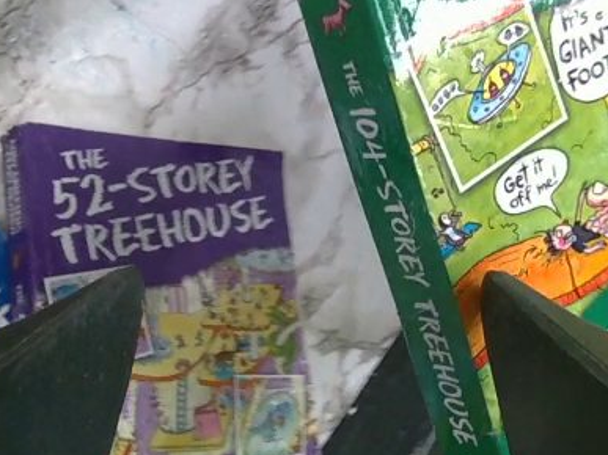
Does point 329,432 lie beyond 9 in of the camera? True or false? true
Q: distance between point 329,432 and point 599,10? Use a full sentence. Point 599,10 lies at a distance from point 329,432 of about 277 mm.
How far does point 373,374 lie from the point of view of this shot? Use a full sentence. Point 373,374 has a depth from the camera of 377 mm.
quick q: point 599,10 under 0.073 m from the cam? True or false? false
